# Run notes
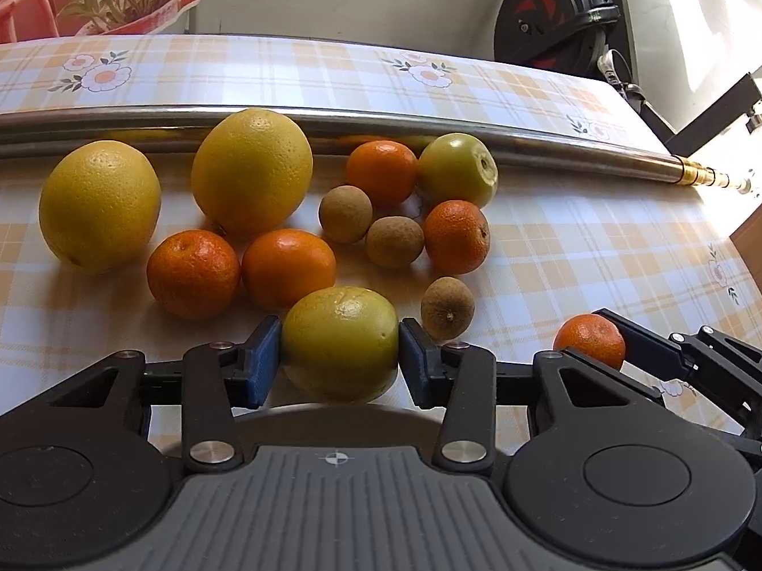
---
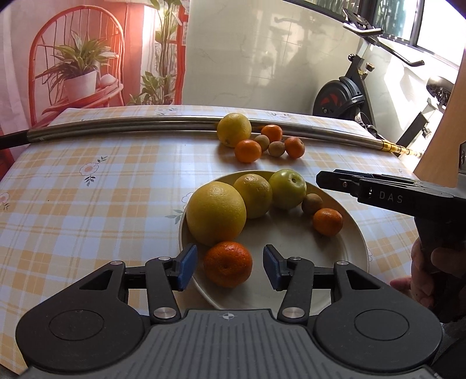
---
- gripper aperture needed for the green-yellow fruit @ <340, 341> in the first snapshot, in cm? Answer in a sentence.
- The real width of the green-yellow fruit @ <340, 341> in the first snapshot is roughly 3.7 centimetres.
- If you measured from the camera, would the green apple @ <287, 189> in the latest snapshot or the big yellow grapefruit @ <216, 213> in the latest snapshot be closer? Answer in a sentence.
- For the green apple @ <287, 189> in the latest snapshot versus the big yellow grapefruit @ <216, 213> in the latest snapshot, closer to the camera is the big yellow grapefruit.
